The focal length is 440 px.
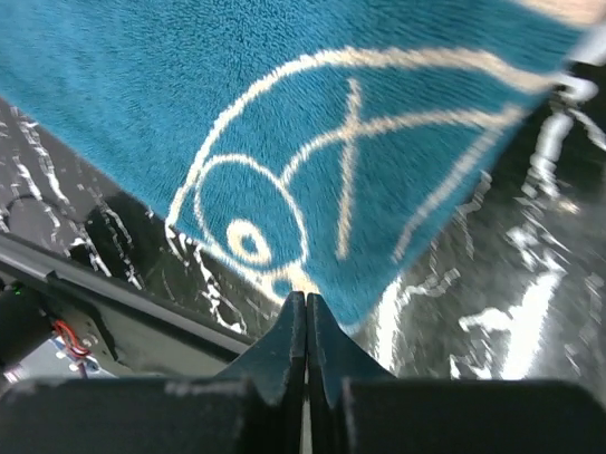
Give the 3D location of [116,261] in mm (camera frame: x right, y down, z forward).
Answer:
(-134, 25, 315)

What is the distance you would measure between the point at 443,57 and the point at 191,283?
214 millimetres

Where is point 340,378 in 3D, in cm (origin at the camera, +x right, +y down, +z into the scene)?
(0.7, 2.7, 7.7)

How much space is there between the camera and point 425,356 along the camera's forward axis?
20.1cm

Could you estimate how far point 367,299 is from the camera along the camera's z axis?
16.8 centimetres

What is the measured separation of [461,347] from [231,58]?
0.147 meters

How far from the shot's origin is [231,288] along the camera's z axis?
10.07 inches

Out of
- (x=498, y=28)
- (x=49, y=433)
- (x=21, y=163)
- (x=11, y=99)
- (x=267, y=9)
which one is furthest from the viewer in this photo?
(x=21, y=163)

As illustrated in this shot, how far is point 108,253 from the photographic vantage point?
315 millimetres

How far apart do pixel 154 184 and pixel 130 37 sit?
61mm

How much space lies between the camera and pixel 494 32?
0.101m

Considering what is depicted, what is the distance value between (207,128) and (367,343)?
0.129 m

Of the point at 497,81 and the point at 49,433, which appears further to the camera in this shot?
the point at 497,81

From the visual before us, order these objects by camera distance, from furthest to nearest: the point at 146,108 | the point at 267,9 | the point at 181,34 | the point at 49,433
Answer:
1. the point at 146,108
2. the point at 181,34
3. the point at 267,9
4. the point at 49,433

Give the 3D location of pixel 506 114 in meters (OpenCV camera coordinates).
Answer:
(0.051, -0.028, 0.110)

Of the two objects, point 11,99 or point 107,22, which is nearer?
point 107,22

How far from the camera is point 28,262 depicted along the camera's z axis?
0.410m

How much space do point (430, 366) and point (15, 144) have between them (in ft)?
0.976

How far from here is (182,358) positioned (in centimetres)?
34.5

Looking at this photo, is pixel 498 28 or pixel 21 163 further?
pixel 21 163

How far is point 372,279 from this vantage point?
0.160m

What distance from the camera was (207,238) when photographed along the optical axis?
0.184 meters

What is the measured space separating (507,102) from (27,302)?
0.450 m
